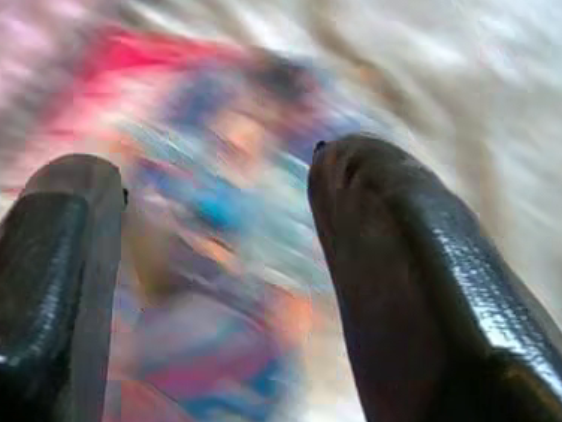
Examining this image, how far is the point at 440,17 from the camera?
33.6 cm

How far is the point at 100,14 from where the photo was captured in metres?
0.32

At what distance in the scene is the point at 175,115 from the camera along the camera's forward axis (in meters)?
0.28

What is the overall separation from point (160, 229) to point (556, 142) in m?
0.18

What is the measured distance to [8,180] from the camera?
0.27m

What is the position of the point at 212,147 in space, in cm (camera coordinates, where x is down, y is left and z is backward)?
(-2.8, 3.1, -27.3)

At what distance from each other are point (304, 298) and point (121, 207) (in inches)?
5.57

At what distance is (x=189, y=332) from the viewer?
8.69 inches

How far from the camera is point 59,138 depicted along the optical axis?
0.28 m

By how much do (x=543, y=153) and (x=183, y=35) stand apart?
0.18m

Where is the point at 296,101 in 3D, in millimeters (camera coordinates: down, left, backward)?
(-51, -6, -289)

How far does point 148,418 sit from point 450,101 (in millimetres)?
202

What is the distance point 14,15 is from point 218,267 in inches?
7.38

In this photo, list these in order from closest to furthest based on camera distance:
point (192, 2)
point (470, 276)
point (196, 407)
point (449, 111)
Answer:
point (470, 276), point (196, 407), point (449, 111), point (192, 2)

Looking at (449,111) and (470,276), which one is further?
(449,111)

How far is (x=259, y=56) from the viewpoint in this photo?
1.009ft

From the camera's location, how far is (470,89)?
1.004 feet

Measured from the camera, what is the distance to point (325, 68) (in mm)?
305

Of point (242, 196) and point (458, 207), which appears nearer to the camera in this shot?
point (458, 207)

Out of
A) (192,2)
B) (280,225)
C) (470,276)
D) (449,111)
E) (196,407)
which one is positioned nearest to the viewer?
(470,276)

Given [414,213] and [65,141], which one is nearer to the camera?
[414,213]

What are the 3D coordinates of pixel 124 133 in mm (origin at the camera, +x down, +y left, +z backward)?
(-36, 73, -279)

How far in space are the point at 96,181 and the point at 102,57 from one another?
254 millimetres
